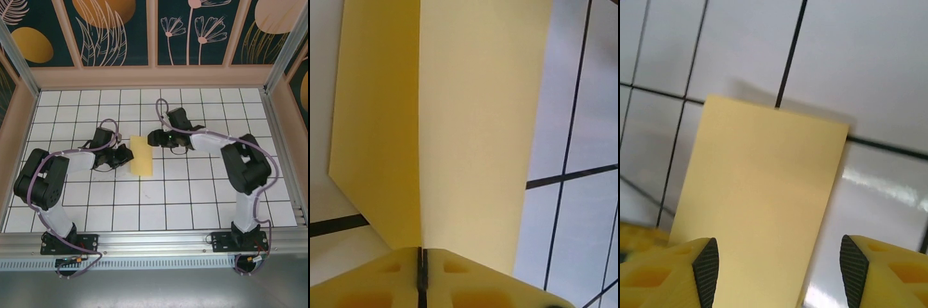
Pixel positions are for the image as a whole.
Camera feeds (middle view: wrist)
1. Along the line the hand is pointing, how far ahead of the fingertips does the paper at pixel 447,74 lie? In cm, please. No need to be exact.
Estimated 5 centimeters.
